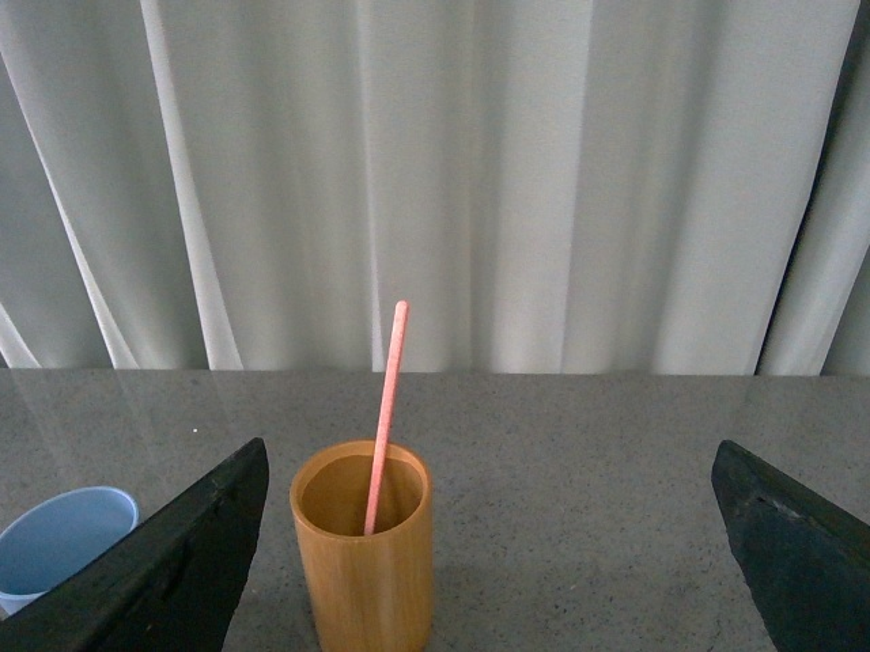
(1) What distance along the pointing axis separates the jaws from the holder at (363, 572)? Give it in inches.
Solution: About 4.3 inches.
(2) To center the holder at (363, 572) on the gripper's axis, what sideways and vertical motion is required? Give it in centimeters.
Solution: Move 4.7 centimeters left and 18.7 centimeters down.
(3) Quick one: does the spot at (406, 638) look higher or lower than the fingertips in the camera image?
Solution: The spot at (406, 638) is lower in the camera image.
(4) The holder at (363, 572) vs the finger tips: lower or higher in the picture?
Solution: The holder at (363, 572) is lower in the picture.
